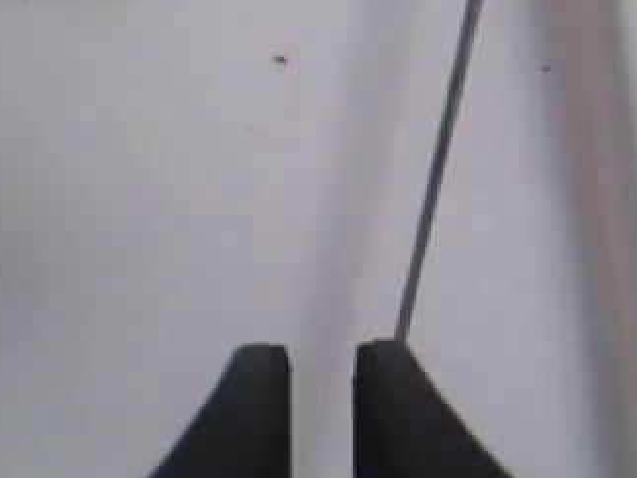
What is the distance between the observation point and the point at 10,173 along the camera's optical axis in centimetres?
19.9

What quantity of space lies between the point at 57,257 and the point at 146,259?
0.021m

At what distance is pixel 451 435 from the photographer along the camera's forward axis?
0.311 ft

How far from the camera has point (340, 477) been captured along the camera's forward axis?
20.4 cm

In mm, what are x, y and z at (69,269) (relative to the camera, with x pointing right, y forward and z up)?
(-52, 204, -6)

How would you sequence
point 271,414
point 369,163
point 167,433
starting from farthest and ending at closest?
point 167,433, point 369,163, point 271,414

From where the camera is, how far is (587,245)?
0.553 ft

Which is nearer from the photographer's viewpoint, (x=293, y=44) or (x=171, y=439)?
(x=293, y=44)

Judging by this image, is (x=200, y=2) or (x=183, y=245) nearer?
(x=200, y=2)

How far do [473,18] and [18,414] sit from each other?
0.451ft

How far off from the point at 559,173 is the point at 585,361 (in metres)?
0.036

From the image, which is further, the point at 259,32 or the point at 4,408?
the point at 4,408

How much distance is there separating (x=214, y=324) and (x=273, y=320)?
1.3cm

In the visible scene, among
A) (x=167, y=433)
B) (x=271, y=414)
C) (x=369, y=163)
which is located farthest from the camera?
(x=167, y=433)

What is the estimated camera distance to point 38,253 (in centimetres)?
20.5

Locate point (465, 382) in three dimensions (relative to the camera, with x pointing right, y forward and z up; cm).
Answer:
(2.8, 18.7, -2.7)

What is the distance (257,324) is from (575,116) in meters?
0.075

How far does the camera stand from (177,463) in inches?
3.52

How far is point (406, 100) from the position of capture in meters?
0.168

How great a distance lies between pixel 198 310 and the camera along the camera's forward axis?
19.8 cm

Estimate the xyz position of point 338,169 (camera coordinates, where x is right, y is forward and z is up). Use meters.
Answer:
(0.004, 0.177, 0.013)

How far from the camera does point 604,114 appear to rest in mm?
156
